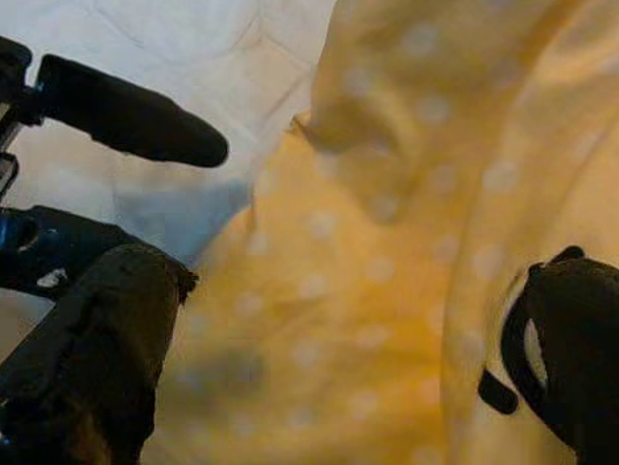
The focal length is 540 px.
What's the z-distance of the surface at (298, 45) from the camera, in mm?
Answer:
269 millimeters
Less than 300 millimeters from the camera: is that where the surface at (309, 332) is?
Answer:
yep
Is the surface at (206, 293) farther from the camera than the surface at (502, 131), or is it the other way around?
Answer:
the surface at (206, 293)
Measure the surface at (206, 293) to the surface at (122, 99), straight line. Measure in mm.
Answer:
82 millimeters
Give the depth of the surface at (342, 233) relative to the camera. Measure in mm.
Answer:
205 millimeters
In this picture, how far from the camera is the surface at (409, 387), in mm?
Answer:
185 millimeters
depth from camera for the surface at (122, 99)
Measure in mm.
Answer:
197 millimeters
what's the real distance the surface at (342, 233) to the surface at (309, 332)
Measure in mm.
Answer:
39 millimeters
